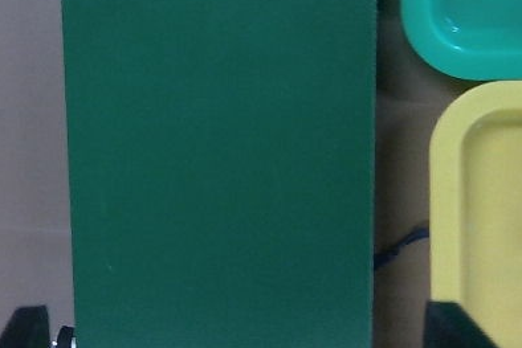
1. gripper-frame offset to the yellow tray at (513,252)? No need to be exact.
16 cm to the right, 4 cm down, 17 cm forward.
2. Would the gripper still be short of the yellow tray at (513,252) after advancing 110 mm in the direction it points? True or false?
True.
